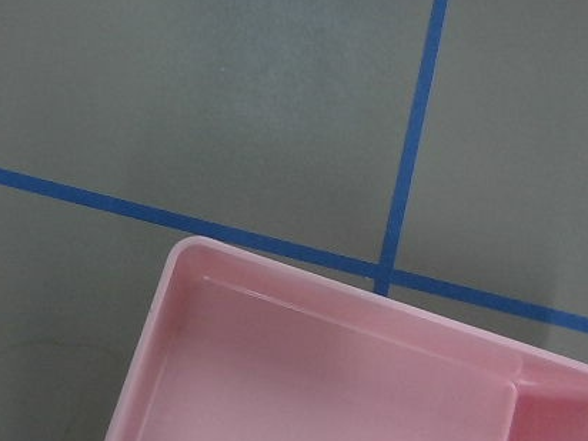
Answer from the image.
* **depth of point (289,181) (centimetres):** 44
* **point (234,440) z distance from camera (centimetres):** 41
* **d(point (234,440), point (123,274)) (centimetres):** 13
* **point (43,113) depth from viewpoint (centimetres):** 43
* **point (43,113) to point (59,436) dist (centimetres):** 21
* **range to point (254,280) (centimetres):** 38
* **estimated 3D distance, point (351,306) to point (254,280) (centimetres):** 6
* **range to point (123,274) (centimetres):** 42
